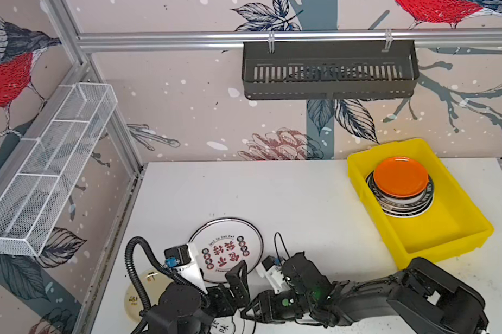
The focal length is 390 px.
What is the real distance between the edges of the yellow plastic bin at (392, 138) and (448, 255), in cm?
40.6
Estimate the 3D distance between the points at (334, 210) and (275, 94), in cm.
36.6
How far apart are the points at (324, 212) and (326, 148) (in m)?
0.245
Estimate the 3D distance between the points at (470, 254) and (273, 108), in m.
0.676
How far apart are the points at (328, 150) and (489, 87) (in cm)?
49.4
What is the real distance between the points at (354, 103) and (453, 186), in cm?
36.5
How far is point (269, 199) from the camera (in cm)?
116.5
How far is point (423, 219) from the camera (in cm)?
109.2
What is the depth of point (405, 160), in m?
1.158
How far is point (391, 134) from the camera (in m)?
1.228
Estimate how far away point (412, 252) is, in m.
0.919
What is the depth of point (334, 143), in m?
1.252
